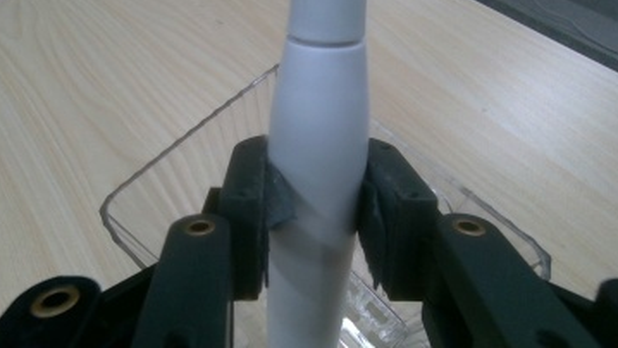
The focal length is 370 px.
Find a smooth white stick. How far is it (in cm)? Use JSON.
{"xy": [319, 121], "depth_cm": 8.4}
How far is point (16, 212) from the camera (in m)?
0.239
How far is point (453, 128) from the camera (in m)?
0.273
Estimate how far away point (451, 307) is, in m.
0.067
